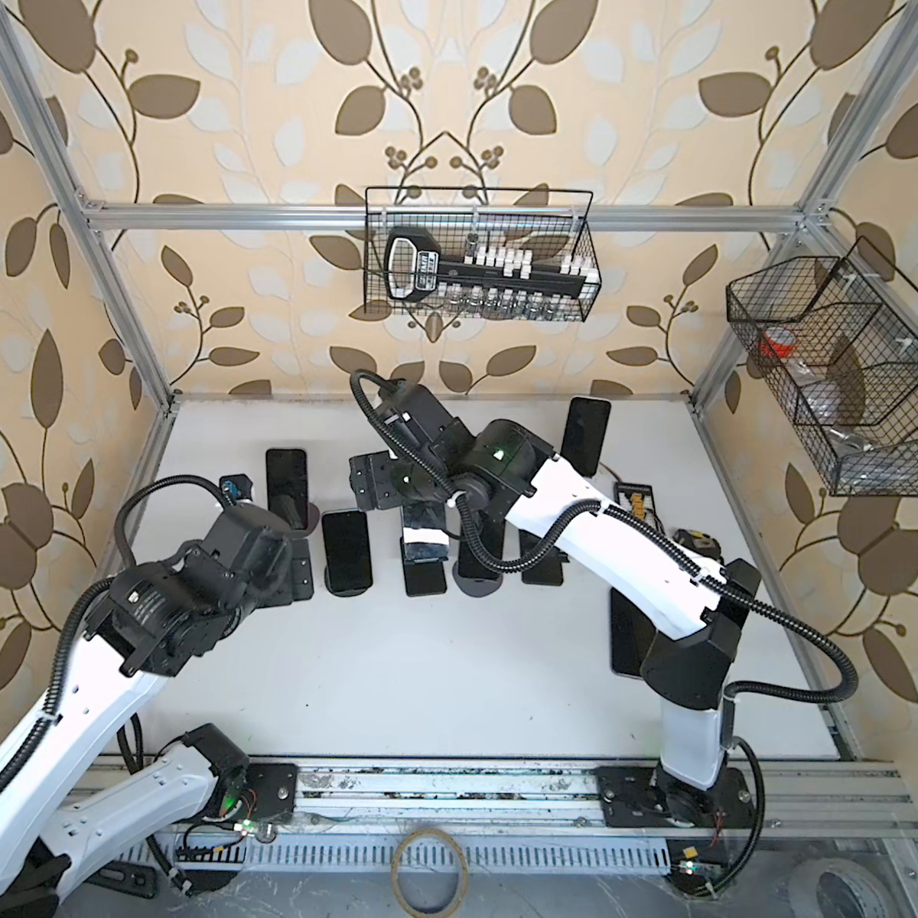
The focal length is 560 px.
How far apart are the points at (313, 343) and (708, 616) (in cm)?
90.2
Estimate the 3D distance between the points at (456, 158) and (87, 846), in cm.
96.3
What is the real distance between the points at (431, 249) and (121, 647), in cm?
66.1
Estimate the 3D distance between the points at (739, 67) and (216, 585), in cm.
95.6
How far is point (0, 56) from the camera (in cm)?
75.8
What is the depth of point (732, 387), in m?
1.164
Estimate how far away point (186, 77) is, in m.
0.806
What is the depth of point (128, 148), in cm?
87.7
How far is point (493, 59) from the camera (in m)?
0.781
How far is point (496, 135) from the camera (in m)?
0.848
